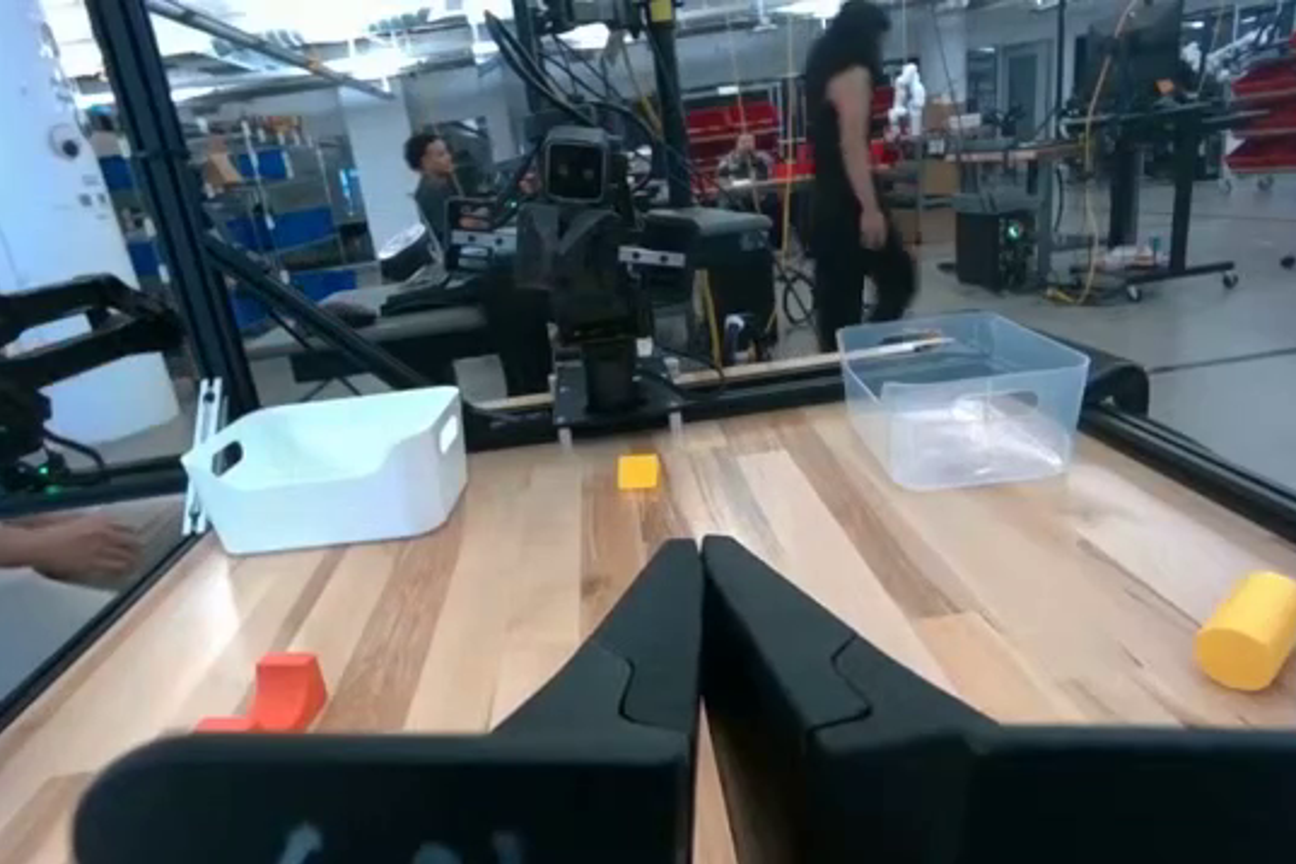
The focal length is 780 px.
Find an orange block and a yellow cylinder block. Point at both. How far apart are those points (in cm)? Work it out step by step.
Orange block: at (288, 679), depth ≈ 39.3 cm
Yellow cylinder block: at (1248, 638), depth ≈ 32.7 cm
Gap in the image plane ≈ 43.8 cm
Depth gap = 39.3 − 32.7 = 6.6 cm
Straight-line distance = √(gap in the image plane² + depth gap²) = √(43.8² + 6.6²) = 44.3 cm
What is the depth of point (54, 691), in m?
0.452
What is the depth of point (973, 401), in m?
0.534
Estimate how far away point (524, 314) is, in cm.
116.5
